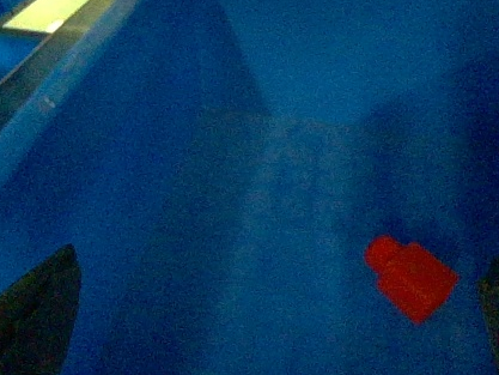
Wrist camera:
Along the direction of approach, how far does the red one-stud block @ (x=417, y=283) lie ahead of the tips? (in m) 0.15 metres.
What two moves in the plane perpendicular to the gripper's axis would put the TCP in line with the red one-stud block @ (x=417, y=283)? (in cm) Right: 11 centimetres / down: 16 centimetres.
